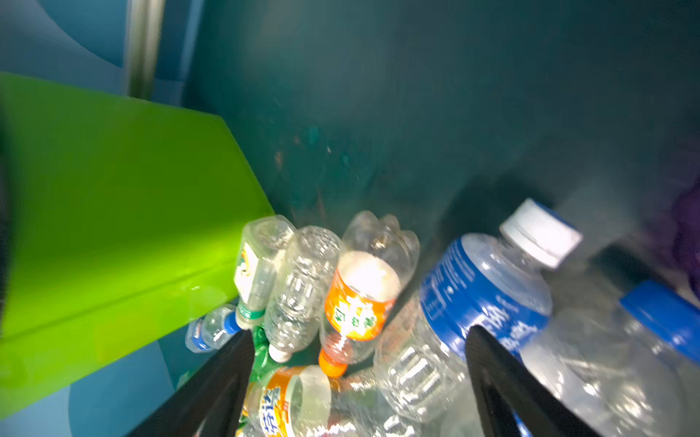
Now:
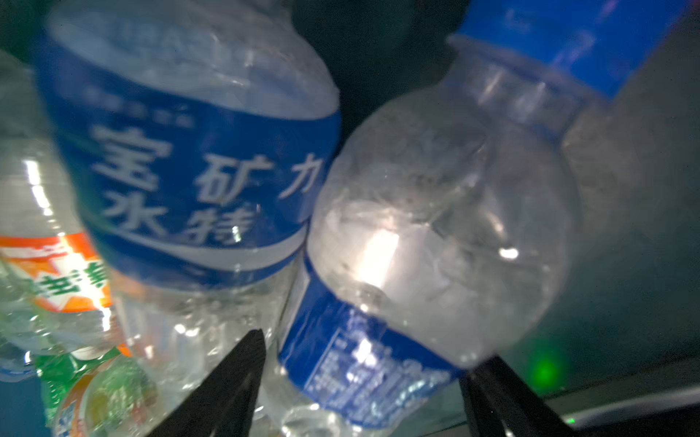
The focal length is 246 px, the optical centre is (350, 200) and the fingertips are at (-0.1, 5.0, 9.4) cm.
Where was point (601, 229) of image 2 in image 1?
out of view
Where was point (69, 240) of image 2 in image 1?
[373, 303]
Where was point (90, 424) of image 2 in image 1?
[290, 408]
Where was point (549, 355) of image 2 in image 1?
out of view
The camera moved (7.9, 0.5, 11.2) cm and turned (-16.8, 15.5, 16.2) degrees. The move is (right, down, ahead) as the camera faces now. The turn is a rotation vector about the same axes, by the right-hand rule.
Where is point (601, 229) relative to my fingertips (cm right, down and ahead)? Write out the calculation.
Match in image 1: out of view, so can't triangulate
Depth by eye ≈ 8.3 cm
Right of the camera = (x - centre x) × depth / focal length = (601 - 350) × 8.3 / 246 = 8.5 cm
Down from the camera = (y - centre y) × depth / focal length = (229 - 200) × 8.3 / 246 = 1.0 cm
Offset = (right, down, depth) - fingertips = (8.5, 1.0, 8.3) - (-0.1, 5.0, 9.4) = (8.6, -4.0, -1.1) cm
Would closing now pinch that exact spot? no
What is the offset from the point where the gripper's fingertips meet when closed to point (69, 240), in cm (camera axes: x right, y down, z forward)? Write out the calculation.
Match in image 1: (373, 303)
Lens distortion: small
Without the rotation = (373, 303) rotated by (16.8, -15.5, -16.2) degrees = (323, 225)
Shift in x = 323 - 69 = 254 px
Pixels from centre = 323 - 350 = -27 px
Depth = (focal length × move right - pixels from centre × move ahead) / shift = (246 × 7.9 - (-27) × 11.2) / 254 = (1943.4 - (-302.4)) / 254 = 2245.8 / 254 = 8.8 cm
Right of the camera = (x - centre x) × depth / focal length = (69 - 350) × 8.8 / 246 = -10.1 cm
Down from the camera = (y - centre y) × depth / focal length = (240 - 200) × 8.8 / 246 = 1.4 cm
Offset = (right, down, depth) - fingertips = (-10.1, 1.4, 8.8) - (-0.1, 5.0, 9.4) = (-10.0, -3.6, -0.6) cm
Would closing now pinch that exact spot? no
